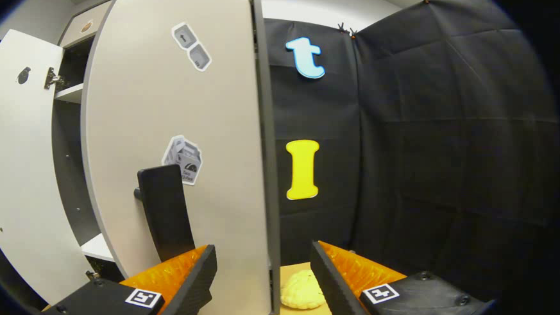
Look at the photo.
- which one is more distant the spot at (x=390, y=164) or the spot at (x=413, y=162)
(a) the spot at (x=390, y=164)
(b) the spot at (x=413, y=162)
- (a) the spot at (x=390, y=164)
- In terms of distance from the camera, does the spot at (x=401, y=78) exceed the spot at (x=142, y=278)?
(a) Yes
(b) No
- (a) Yes
- Give me the direct distance from the spot at (x=390, y=164) to the spot at (x=395, y=99).
(a) 193 mm
(b) 381 mm
(c) 98 mm
(d) 49 mm
- (b) 381 mm
- Camera-to-spot at (x=395, y=99) range?
(a) 1872 mm
(b) 903 mm
- (b) 903 mm
- Seen from the camera, which is farther off, the spot at (x=290, y=183) or the spot at (x=236, y=59)?
(a) the spot at (x=236, y=59)
(b) the spot at (x=290, y=183)
- (b) the spot at (x=290, y=183)
